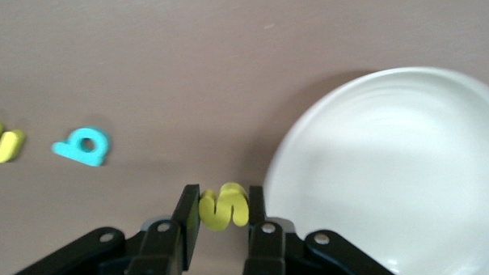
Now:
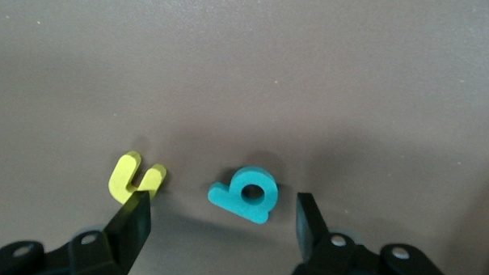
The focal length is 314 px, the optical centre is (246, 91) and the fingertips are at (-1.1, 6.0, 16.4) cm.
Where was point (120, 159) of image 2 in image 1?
out of view
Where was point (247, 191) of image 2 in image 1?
[83, 143]
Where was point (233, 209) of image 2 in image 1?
[72, 157]
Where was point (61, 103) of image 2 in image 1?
out of view
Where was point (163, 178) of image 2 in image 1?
[21, 138]
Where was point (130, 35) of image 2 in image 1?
out of view
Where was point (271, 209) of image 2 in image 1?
[102, 155]
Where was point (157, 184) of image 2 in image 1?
[14, 144]
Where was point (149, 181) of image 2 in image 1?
[7, 142]
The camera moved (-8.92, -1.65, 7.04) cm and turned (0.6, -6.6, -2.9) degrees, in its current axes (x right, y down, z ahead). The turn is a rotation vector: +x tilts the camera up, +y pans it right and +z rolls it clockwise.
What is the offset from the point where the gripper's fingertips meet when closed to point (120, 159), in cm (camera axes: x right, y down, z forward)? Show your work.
In image 1: out of view, so can't triangulate
Depth by eye ≈ 15.3 cm
Right of the camera = (x − centre x) × depth ÷ focal length = (120 − 246) × 15.3 ÷ 314 = -6.1 cm
Down from the camera = (y − centre y) × depth ÷ focal length = (159 − 91) × 15.3 ÷ 314 = 3.3 cm
From the fingertips = (right, down, depth) − fingertips = (-6.1, 3.3, 15.3) − (-1.1, 6.0, 16.4) = (-5.0, -2.7, -1.1) cm
If I closed now, would that point be between the fingertips? no
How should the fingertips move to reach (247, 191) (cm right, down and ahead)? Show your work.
In image 1: (83, 143)
Lens distortion: small
Corrected for the turn = (83, 143) rotated by (-0.6, 6.6, 2.9) degrees = (124, 137)
Parallax in x = 124 − 247 = -123 px
Pixels from centre = 124 − 246 = -122 px
Depth = (focal length × move right − pixels from centre × move ahead) ÷ parallax = (314 × (-8.92) − (-122) × 7.04) ÷ (-123) = (-2800.88 − (-858.88)) ÷ (-123) = -1942 ÷ (-123) = 15.8 cm
Right of the camera = (x − centre x) × depth ÷ focal length = (247 − 246) × 15.8 ÷ 314 = 0.1 cm
Down from the camera = (y − centre y) × depth ÷ focal length = (191 − 91) × 15.8 ÷ 314 = 5.0 cm
From the fingertips = (right, down, depth) − fingertips = (0.1, 5.0, 15.8) − (-1.1, 6.0, 16.4) = (1.2, -1.0, -0.6) cm
If I closed now, would that point be between the fingertips? yes
